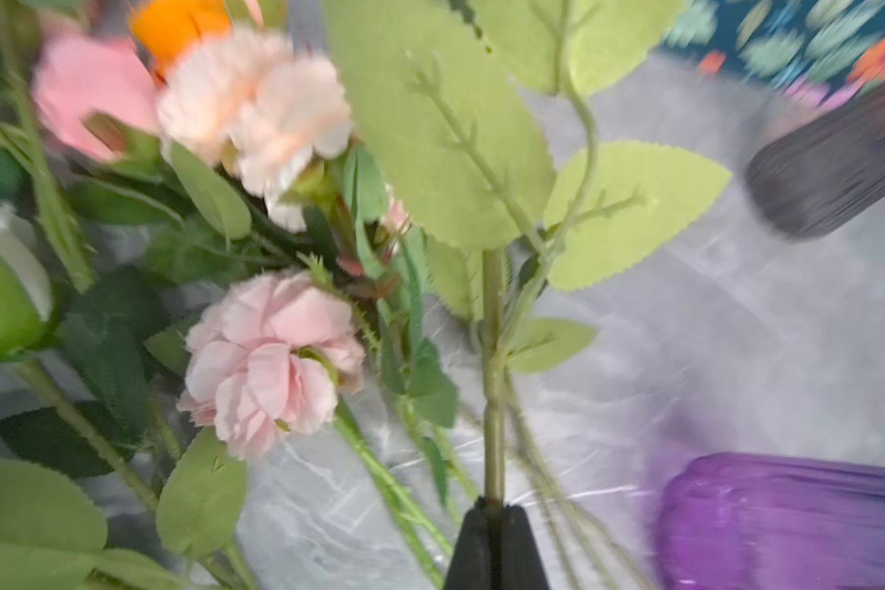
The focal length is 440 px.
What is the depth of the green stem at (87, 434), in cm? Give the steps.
Real size ≈ 7.5 cm
Edge pixels: (22, 362), (155, 509)
Apparent size = √((155 − 22)² + (509 − 362)²) = 198 px
Distance = focal length × real size / apparent size = 440 × 7.5 / 198 = 16.7 cm
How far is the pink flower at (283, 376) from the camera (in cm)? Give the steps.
Real size ≈ 6.2 cm
Edge pixels: (213, 305), (325, 420)
Apparent size = √((325 − 213)² + (420 − 305)²) = 161 px
Distance = focal length × real size / apparent size = 440 × 6.2 / 161 = 16.9 cm
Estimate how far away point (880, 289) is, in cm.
49.2
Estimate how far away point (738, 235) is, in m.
0.422
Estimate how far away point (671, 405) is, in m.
0.316
